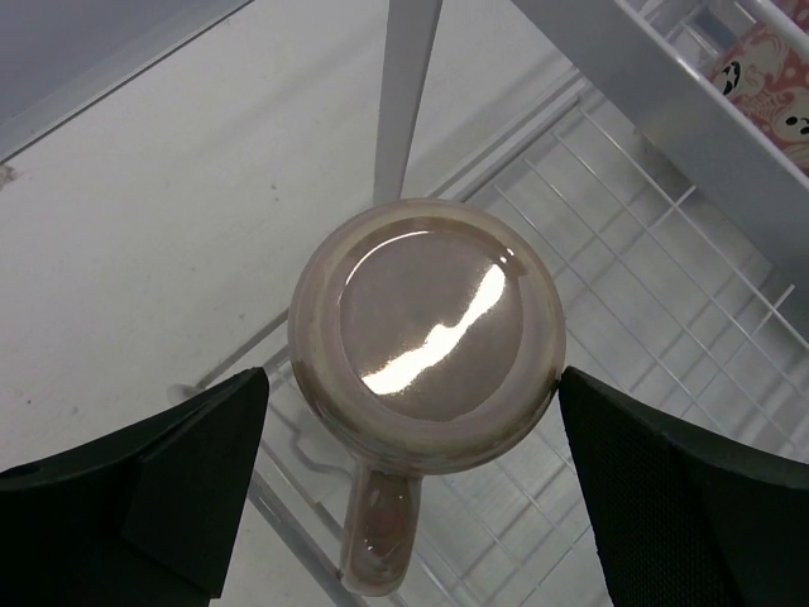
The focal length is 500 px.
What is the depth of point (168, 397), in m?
0.279
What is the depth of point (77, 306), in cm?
28.4
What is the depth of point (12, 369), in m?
0.273
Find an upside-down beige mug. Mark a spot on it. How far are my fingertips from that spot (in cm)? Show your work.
Where the fingertips would meet: at (409, 371), depth ≈ 14.9 cm
Upside-down beige mug: at (427, 335), depth ≈ 13.7 cm
Forward = object depth − fingertip depth = 13.7 − 14.9 = -1.2 cm
Right of the fingertips ≈ 0.5 cm
Down from the fingertips ≈ -1.1 cm
Distance = √(forward² + right² + down²) = √((-1.2)² + 0.5² + (-1.1)²) = 1.7 cm
